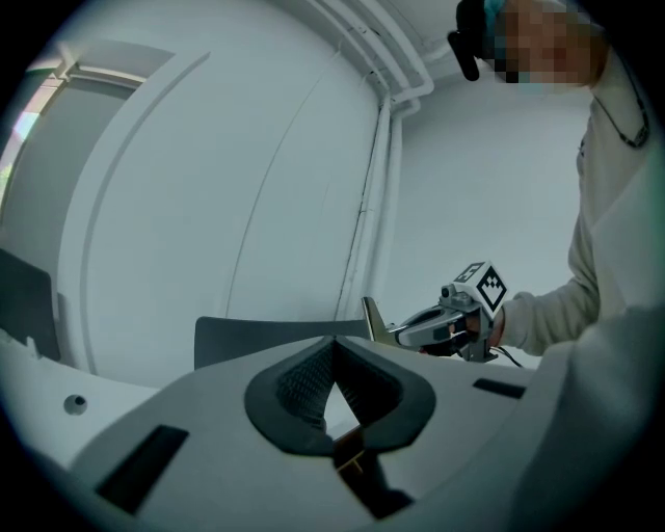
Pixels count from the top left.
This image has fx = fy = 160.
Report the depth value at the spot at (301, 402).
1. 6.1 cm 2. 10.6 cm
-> 1
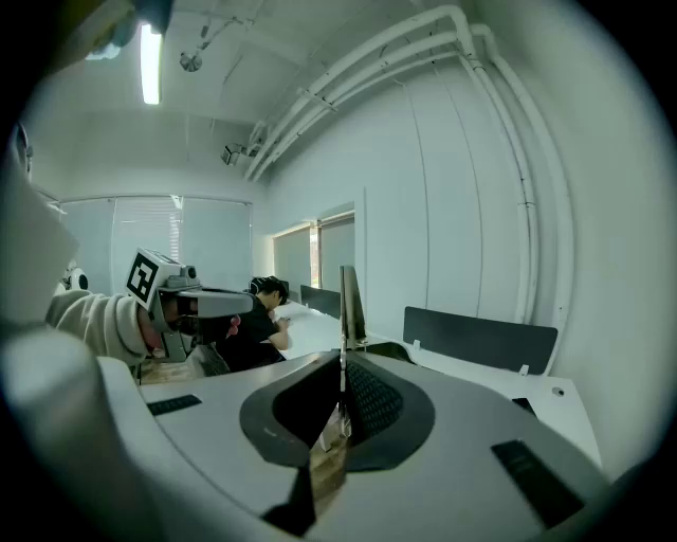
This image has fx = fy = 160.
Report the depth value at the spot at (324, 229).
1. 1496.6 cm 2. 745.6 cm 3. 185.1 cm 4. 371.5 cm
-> 3
